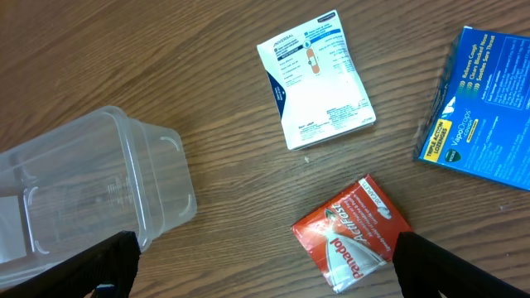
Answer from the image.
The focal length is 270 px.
From the viewpoint of someone looking back toward the camera, is the container at [96, 181] on their right or left?
Answer:
right
Would the blue box at [474, 141] have to move leftward in the picture to reach its centre?
Answer:
yes
The red packet at [346, 234] never gets reached by a sideways scan starting at the image centre if the scan goes which way, right or left?
Answer:
left
